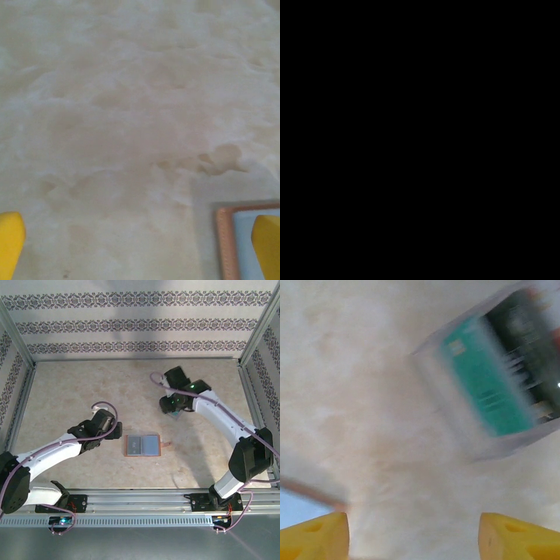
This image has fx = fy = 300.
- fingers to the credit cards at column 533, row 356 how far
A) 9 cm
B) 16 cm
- B)
